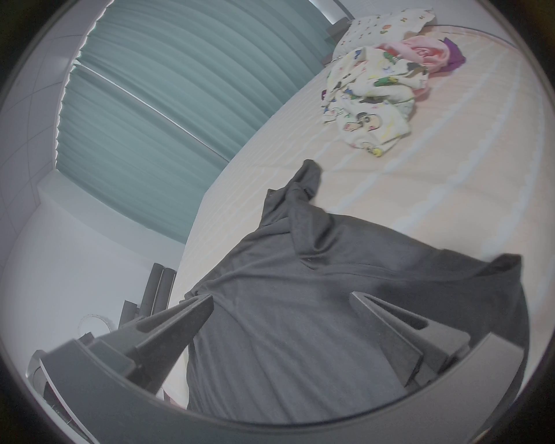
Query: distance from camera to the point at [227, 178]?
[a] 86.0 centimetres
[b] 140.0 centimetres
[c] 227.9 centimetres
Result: a
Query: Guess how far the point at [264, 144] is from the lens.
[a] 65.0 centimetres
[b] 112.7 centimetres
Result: a
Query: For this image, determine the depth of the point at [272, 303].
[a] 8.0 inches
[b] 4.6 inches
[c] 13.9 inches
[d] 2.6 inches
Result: a
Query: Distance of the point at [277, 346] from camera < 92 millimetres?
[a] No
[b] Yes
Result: a
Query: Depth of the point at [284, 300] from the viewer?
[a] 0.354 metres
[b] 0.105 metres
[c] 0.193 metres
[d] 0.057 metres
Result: c
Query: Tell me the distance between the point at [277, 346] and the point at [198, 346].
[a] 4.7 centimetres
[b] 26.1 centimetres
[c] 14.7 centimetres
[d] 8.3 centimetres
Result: b
